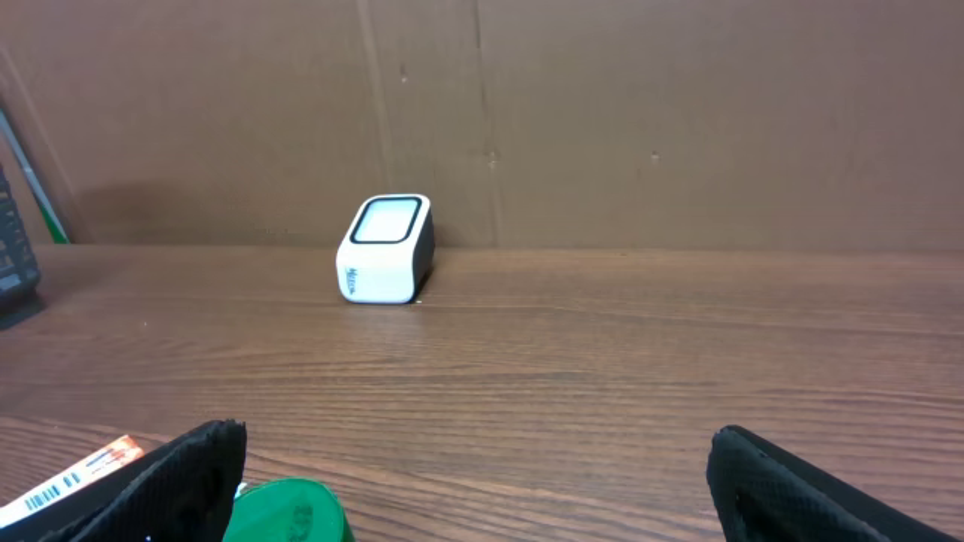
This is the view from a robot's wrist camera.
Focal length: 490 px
Q1. Fingertips to the small white barcode scanner, what's the distance (cm)? Answer in JSON.
A1. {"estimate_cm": 43.4}

